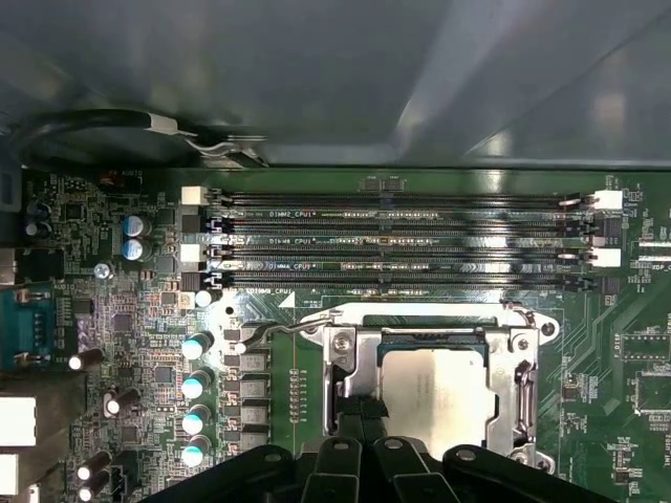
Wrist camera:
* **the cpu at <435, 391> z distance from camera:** 6.3 in.
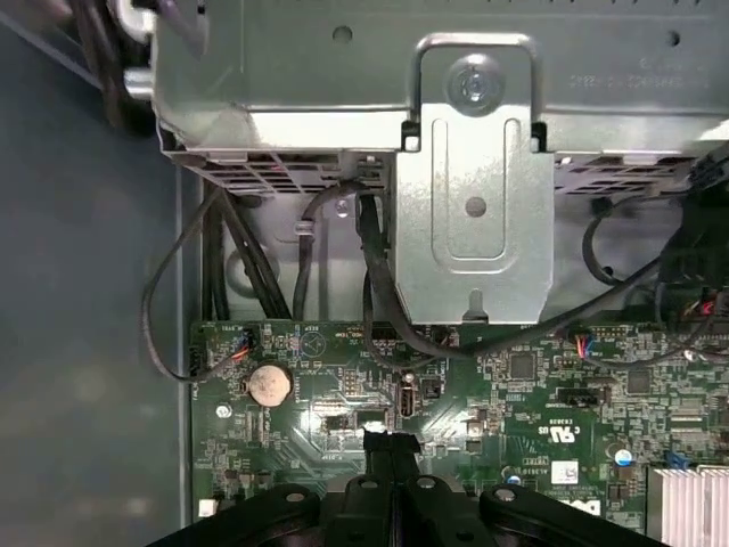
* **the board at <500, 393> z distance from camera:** 8.8 in.
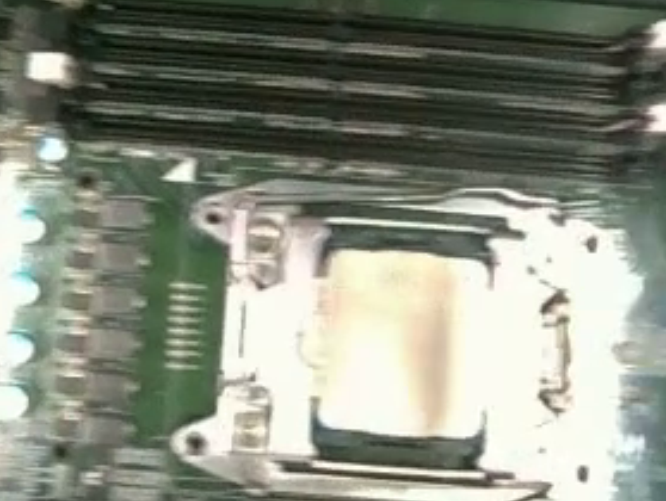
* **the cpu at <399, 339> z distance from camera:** 9.1 in.
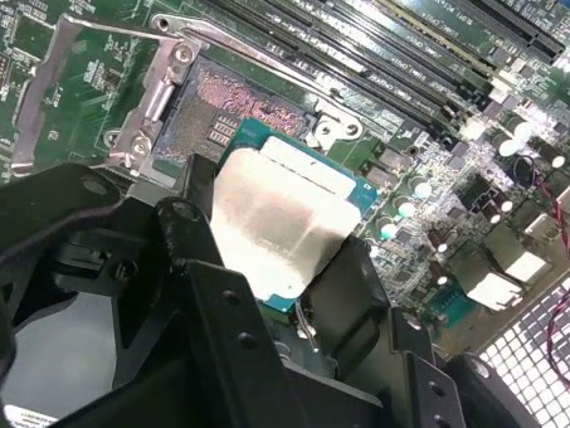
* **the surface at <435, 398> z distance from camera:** 3.7 in.
